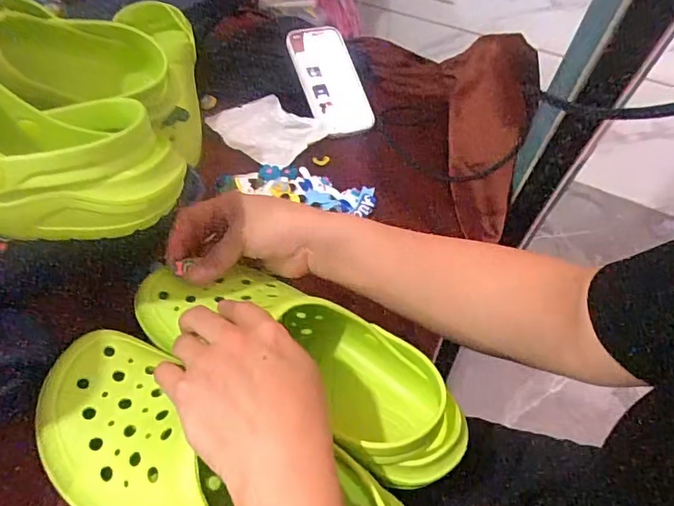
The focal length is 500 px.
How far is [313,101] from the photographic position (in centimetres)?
68.9

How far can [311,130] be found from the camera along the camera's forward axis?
670mm

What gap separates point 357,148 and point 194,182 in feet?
0.798

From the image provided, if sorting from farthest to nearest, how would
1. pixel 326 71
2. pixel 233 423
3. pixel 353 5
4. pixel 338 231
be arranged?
pixel 353 5 > pixel 326 71 > pixel 338 231 > pixel 233 423

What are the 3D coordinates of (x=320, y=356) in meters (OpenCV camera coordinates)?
(-0.015, 0.090, 0.440)

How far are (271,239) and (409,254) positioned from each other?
0.111m

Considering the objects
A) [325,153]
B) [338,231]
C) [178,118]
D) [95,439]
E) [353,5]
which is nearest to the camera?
[95,439]

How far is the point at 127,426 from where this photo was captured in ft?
1.089

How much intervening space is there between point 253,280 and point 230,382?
5.93 inches

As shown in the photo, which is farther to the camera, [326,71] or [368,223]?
[326,71]

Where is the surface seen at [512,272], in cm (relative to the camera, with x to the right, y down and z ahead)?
(13.9, 1.6, 39.9)

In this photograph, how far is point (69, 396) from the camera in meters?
0.345

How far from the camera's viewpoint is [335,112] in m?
0.692

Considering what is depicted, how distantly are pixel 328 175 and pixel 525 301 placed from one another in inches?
12.43

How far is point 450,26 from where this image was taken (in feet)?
5.214

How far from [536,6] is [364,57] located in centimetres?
93.3

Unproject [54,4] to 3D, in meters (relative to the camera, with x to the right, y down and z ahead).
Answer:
(-0.452, -0.397, 0.805)

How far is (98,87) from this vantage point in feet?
1.669

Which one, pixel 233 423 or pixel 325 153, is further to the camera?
pixel 325 153

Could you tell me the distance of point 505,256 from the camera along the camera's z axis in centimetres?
41.0

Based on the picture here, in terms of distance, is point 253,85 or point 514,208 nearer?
point 514,208

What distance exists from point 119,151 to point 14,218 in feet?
0.232

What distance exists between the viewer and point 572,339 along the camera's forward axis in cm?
38.2
